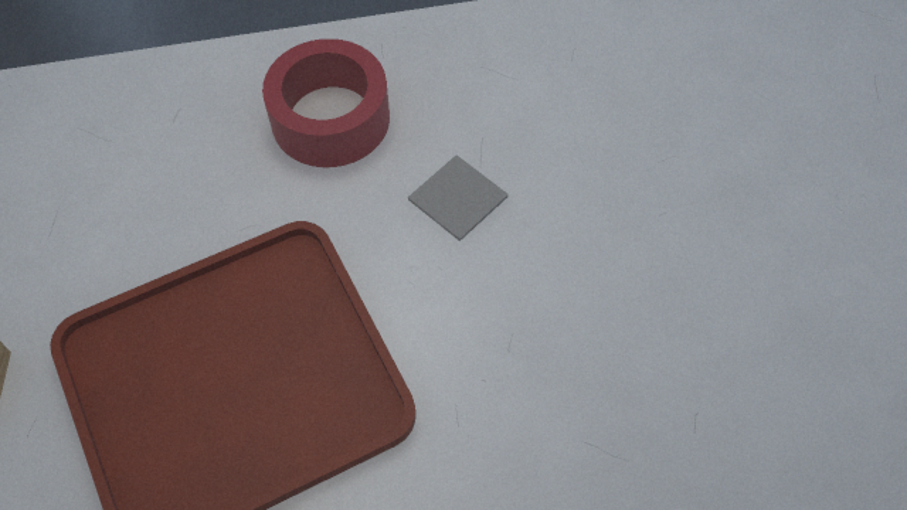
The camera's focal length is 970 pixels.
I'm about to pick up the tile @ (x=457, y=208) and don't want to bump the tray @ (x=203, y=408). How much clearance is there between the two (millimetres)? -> 79
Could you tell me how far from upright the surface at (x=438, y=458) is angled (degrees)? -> 90
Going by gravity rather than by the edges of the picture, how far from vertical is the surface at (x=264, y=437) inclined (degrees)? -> 90
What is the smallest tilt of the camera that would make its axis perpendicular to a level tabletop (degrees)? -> 30
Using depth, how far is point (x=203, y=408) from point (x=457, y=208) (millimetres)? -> 269
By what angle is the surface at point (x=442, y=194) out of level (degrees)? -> 0
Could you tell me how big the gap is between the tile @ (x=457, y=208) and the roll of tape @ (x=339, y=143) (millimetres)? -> 60
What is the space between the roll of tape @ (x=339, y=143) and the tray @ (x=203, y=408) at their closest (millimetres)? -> 65
